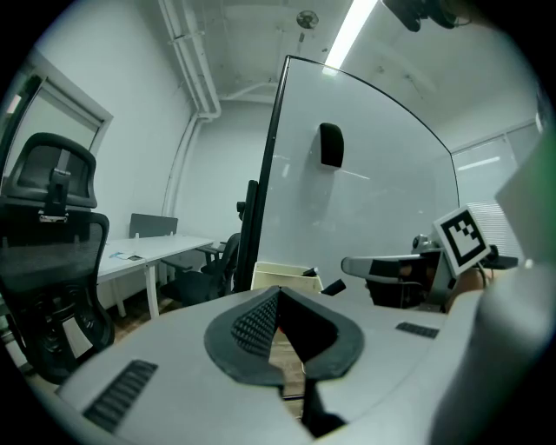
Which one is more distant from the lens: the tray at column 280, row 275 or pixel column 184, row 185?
Pixel column 184, row 185.
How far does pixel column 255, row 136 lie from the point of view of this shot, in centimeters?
184.3cm.
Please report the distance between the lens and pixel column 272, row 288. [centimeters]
10.2cm.
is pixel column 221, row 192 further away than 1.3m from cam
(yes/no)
Yes.
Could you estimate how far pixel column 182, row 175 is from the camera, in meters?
1.671m.
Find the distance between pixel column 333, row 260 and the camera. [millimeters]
287mm.
